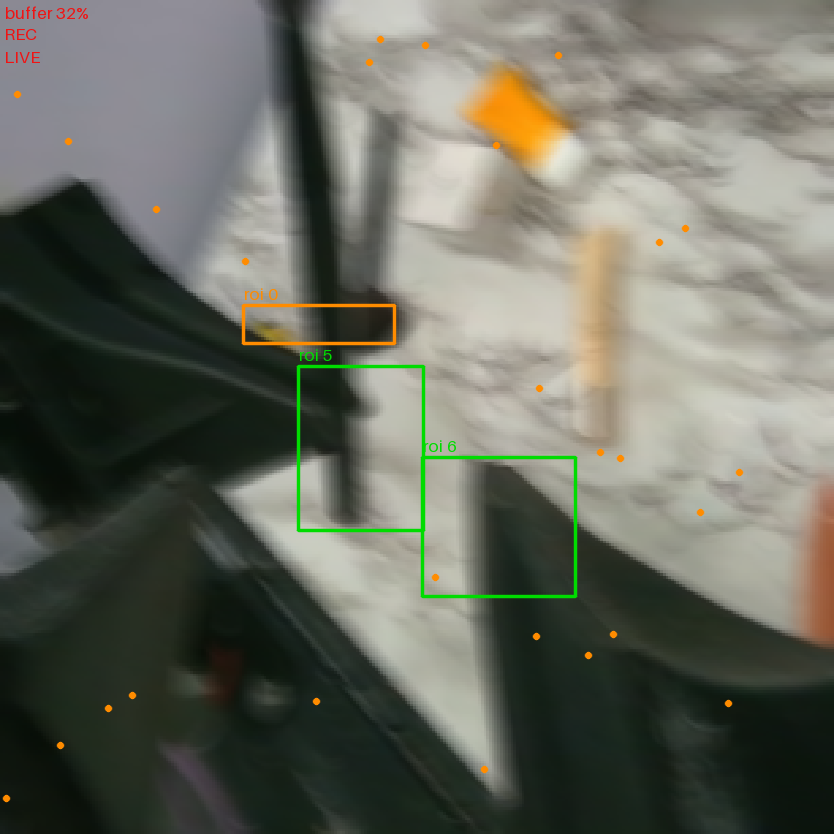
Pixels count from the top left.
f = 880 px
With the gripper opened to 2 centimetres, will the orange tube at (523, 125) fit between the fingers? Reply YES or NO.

NO.

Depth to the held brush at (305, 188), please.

19.9 centimetres.

